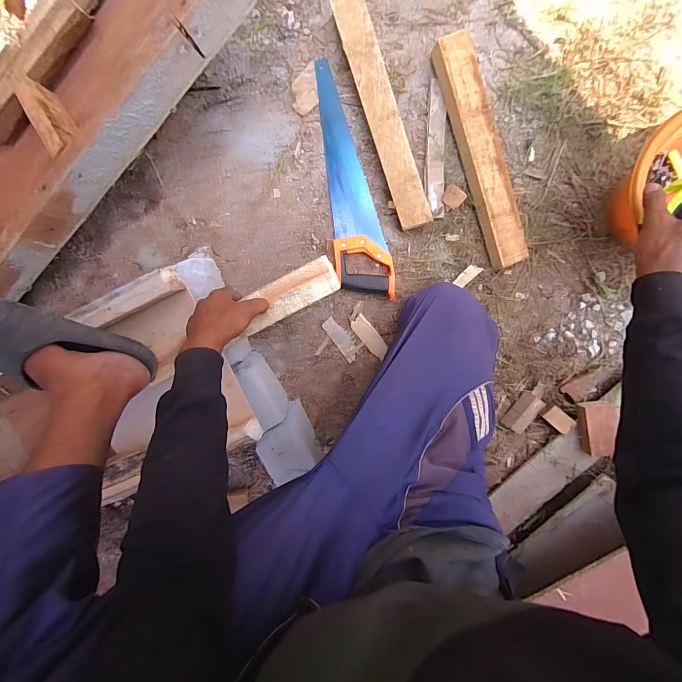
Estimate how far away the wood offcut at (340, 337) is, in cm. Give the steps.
Edge pixels: (325, 320), (355, 358)
Actual size ≈ 10.2 cm
Size in the image = √((355 − 325)² + (358 − 320)²) = 48 px
Focal length ≈ 340 px
Distance = focal length × actual size / size in the image = 340 × 10.2 / 48 = 72.2 cm
